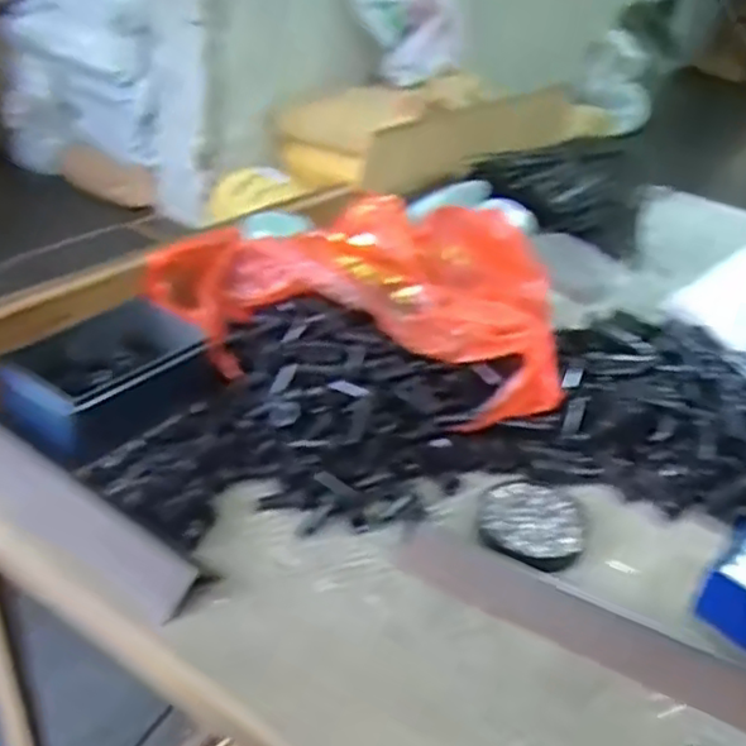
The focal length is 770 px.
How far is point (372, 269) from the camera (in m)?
0.642
